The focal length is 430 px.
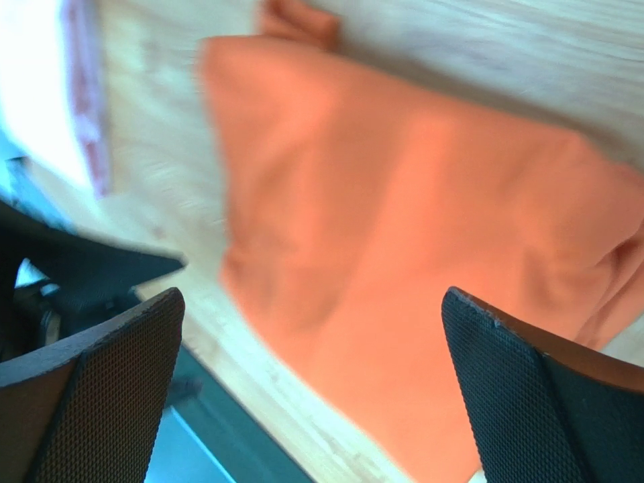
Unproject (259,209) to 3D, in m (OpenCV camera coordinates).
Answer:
(-0.037, -0.019, 0.257)

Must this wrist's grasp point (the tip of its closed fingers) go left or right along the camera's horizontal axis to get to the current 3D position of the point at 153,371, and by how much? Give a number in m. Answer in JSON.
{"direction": "left", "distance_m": 0.045}

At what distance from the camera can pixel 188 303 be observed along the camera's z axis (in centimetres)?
44.2

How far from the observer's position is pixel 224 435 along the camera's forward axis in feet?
1.543

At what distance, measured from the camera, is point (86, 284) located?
0.896ft

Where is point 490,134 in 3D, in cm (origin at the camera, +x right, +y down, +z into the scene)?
(6.6, -4.2, 16.8)

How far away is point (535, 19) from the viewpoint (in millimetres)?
176

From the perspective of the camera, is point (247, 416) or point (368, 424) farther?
point (247, 416)

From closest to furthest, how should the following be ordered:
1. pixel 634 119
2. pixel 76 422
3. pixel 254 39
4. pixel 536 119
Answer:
pixel 76 422 → pixel 634 119 → pixel 536 119 → pixel 254 39

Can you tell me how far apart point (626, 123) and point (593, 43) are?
0.109ft

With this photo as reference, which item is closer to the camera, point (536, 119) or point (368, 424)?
point (536, 119)

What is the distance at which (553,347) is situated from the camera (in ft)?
0.295

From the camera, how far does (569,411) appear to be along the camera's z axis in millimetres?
75

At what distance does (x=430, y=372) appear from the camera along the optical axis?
232mm

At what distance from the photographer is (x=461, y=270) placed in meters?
0.206

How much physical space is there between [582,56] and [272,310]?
0.210 metres

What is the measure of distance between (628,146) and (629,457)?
14.7 cm

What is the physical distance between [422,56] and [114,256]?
0.692 ft

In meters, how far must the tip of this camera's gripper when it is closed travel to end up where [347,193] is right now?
0.079

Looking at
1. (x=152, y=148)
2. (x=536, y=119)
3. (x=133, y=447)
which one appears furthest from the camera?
(x=152, y=148)

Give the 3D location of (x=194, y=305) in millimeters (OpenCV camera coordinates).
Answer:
(-129, 64, 434)

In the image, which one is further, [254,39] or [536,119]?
[254,39]

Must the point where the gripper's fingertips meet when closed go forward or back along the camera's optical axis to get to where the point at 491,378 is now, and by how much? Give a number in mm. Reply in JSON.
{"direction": "back", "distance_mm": 41}

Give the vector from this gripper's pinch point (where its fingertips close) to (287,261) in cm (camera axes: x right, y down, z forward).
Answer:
(-1.8, -0.5, 10.7)

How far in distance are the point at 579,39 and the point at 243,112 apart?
158mm

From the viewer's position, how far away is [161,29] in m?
0.336

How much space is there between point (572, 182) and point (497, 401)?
92 mm
